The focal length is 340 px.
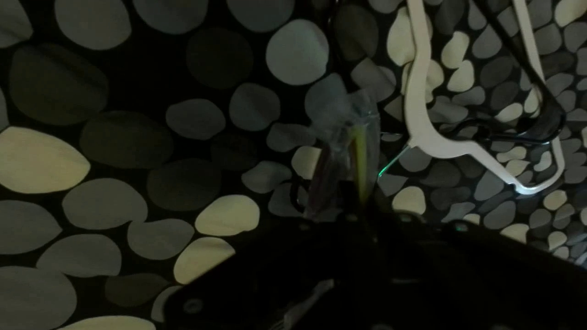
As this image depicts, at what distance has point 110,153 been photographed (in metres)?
0.234

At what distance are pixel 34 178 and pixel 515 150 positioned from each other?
42.7 centimetres

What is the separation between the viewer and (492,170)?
0.359 meters

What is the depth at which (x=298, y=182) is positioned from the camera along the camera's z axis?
0.999ft

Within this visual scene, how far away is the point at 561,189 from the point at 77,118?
51.0cm

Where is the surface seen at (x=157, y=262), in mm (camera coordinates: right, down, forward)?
(-120, 84, 294)

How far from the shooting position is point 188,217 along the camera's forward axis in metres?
0.280

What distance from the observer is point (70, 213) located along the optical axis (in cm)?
24.8

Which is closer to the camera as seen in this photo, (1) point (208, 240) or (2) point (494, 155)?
(1) point (208, 240)

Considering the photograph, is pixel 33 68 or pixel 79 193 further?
pixel 79 193

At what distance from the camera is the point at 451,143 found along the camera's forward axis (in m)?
0.315

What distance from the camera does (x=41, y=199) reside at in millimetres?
235

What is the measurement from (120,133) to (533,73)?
13.76 inches

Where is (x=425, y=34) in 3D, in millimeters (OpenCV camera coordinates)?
(99, -100, 256)

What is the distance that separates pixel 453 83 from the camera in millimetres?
288

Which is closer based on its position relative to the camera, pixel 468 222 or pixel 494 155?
pixel 468 222

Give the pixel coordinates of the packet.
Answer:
[362, 151]

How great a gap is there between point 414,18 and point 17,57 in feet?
0.842

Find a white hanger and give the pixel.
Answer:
(420, 91)
